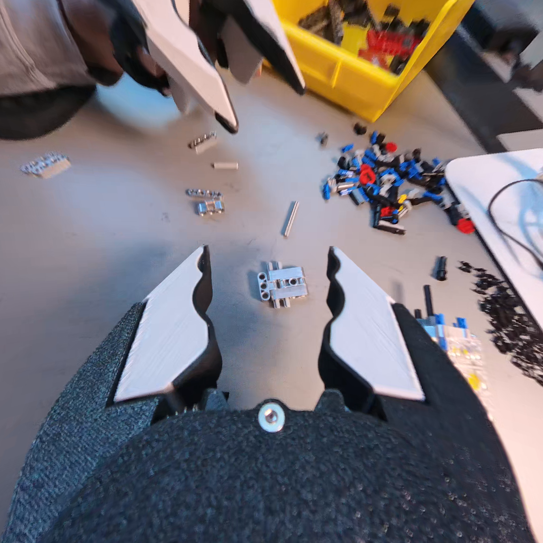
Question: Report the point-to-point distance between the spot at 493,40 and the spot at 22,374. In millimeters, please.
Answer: 677

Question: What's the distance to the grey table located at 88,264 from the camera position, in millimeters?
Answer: 184

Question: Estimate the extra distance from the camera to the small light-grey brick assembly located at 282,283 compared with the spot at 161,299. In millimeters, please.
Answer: 92

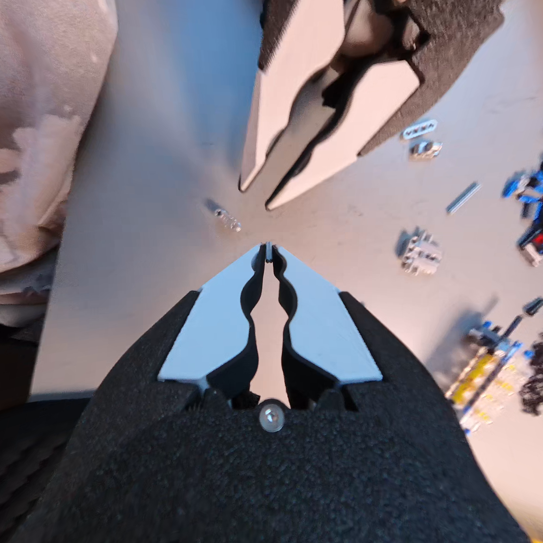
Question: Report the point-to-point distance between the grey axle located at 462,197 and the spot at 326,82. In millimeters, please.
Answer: 163

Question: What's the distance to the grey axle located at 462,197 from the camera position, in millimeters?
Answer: 215

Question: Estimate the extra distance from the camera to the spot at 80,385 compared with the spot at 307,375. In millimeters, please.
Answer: 123

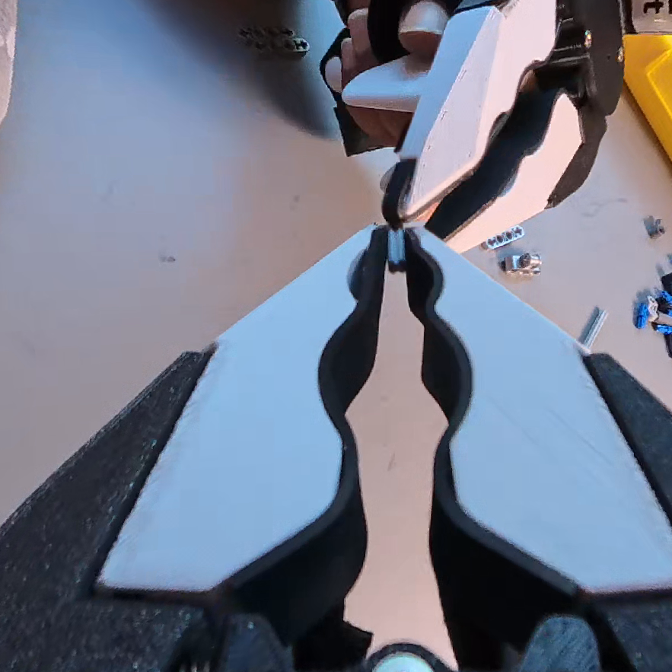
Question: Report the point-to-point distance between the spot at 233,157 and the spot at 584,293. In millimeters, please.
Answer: 216

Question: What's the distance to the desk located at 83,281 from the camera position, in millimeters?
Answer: 243

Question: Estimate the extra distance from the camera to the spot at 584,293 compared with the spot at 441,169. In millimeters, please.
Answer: 204

